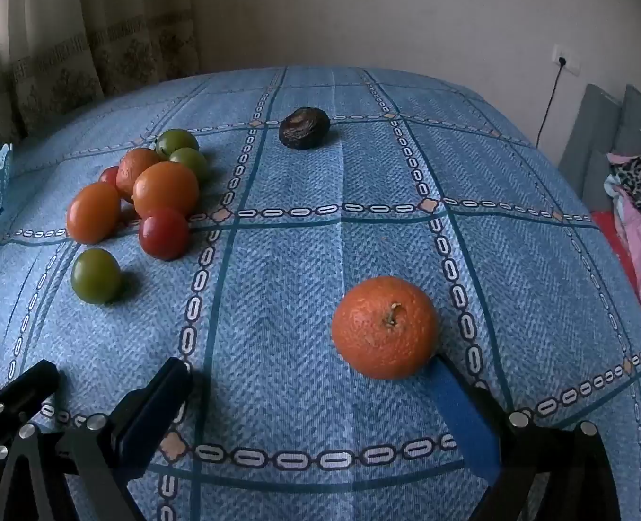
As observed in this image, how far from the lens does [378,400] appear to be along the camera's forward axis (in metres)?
0.100

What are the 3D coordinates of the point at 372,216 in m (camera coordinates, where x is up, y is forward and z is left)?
(0.025, 0.165, -0.030)

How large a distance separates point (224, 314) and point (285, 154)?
0.138m

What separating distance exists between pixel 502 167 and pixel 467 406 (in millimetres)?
219

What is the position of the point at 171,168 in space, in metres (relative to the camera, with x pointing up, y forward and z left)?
(0.054, 0.147, 0.086)

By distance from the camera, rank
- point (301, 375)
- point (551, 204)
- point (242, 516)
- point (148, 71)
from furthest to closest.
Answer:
point (148, 71)
point (551, 204)
point (301, 375)
point (242, 516)

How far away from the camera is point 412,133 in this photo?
231 mm

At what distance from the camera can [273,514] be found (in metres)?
0.072

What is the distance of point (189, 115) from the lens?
271 mm

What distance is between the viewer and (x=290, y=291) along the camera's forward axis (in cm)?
13.3

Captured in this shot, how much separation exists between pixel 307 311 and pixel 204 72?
121.8 cm

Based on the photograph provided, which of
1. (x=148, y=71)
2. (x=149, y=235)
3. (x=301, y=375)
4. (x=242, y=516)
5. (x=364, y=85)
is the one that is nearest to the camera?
(x=242, y=516)

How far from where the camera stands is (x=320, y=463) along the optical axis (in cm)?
8.5

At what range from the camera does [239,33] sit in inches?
32.56

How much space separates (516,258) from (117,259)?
236mm

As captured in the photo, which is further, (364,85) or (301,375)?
(364,85)

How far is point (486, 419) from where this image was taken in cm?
6.4

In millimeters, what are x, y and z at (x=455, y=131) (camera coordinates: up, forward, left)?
(129, 245, -134)

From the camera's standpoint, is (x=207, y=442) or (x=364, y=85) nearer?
(x=207, y=442)

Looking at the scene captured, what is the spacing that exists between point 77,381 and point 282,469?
10.6cm

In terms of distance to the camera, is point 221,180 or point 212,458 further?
point 221,180

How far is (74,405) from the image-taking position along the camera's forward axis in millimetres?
86

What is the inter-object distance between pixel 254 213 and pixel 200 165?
5.6 centimetres
